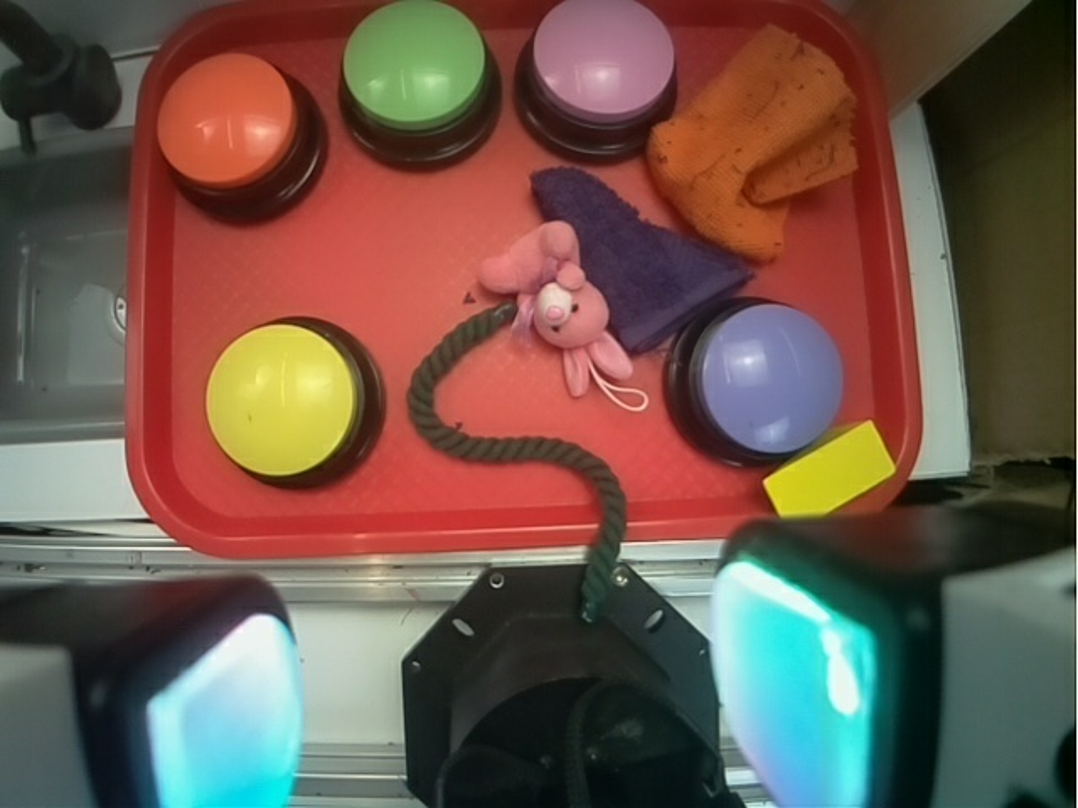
Prompt: I'm about to grab the cloth located at 753,138. How wide is it (inches)? Digits only.
Response: 3.8

